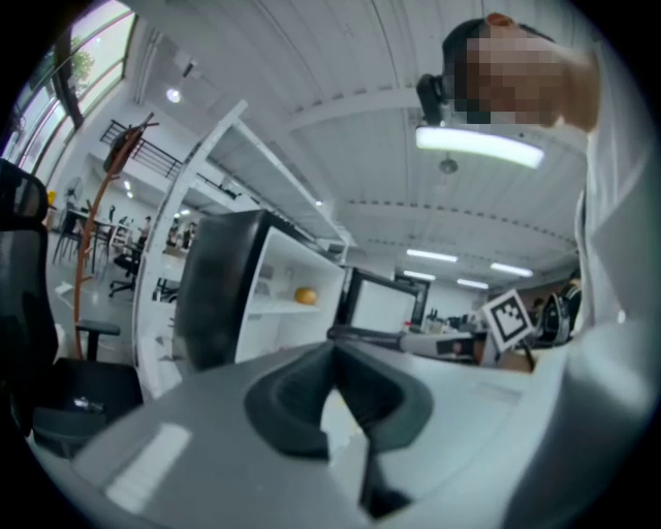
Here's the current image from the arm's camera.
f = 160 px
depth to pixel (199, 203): 0.74 meters
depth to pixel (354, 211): 3.17 meters
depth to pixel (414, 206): 2.49 meters
